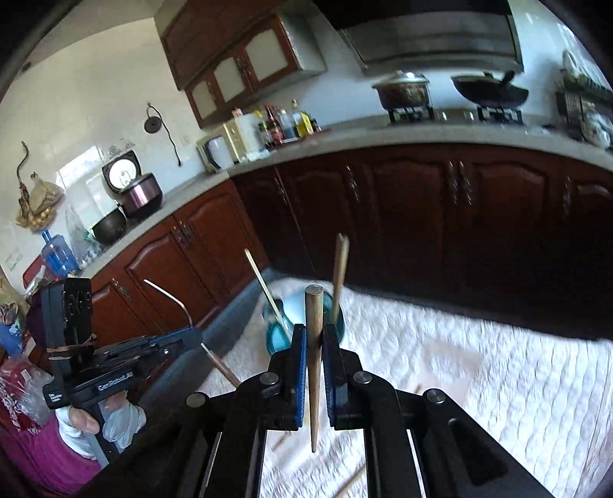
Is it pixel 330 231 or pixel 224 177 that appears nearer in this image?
pixel 330 231

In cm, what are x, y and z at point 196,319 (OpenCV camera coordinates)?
(-65.3, 27.3, 125.2)

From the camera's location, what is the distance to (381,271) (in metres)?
1.10

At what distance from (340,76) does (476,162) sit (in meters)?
0.98

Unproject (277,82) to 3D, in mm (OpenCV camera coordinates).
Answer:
(-175, -1064, 998)

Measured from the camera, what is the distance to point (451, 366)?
29.4cm

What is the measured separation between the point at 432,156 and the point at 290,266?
108.6cm

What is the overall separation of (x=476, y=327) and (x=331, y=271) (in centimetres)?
104.1

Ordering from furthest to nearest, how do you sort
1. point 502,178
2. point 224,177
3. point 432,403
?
point 224,177
point 502,178
point 432,403

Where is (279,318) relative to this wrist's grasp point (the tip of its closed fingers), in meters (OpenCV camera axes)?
(-0.045, 0.033, 0.222)

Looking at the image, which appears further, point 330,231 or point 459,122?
point 330,231

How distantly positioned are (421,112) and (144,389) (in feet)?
6.64

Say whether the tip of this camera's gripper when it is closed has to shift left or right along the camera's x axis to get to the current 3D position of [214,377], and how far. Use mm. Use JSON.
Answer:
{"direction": "left", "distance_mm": 202}

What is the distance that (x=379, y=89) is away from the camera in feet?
2.33

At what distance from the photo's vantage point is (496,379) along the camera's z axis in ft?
0.78

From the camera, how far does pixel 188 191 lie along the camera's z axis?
1130mm

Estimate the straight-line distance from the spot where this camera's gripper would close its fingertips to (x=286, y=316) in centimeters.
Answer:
24.0

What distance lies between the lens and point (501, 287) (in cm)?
72.7

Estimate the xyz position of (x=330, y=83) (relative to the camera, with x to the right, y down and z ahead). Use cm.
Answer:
(12.8, -112.1, 106.7)

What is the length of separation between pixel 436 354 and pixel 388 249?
2.383 ft

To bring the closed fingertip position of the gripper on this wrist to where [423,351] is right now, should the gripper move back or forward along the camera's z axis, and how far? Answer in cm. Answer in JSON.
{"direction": "forward", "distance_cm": 20.0}

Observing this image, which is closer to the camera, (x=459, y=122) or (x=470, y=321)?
(x=470, y=321)

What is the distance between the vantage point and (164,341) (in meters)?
0.18

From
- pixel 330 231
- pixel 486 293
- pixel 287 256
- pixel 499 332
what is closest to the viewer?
pixel 499 332

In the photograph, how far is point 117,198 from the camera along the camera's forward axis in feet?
3.31

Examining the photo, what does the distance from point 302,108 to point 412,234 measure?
111.2 centimetres

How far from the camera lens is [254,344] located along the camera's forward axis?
0.47 meters
